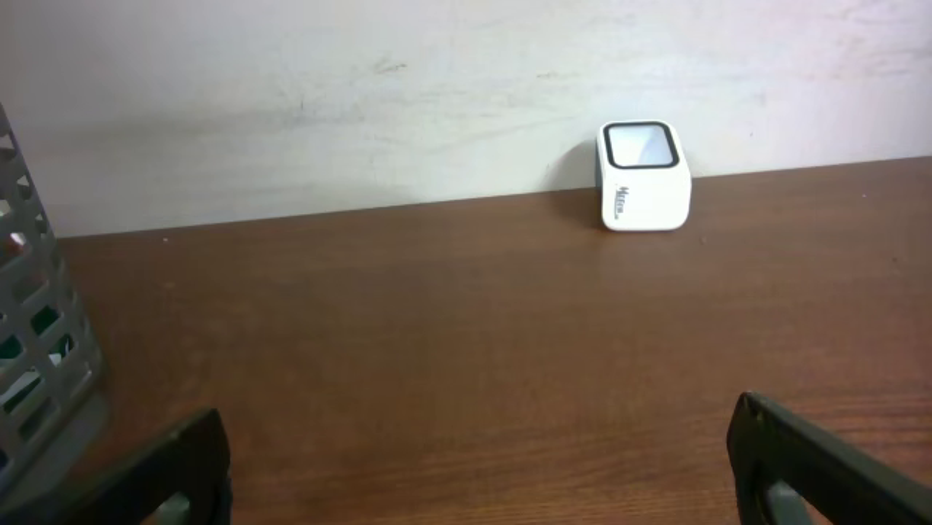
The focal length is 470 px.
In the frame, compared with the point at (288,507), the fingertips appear higher.
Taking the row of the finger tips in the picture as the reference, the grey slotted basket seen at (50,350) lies above it.
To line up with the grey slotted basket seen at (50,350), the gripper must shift left.
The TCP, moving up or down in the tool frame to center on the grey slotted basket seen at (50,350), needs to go 10 centimeters down.
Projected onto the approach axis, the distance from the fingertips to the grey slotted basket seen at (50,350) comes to 16 centimeters.
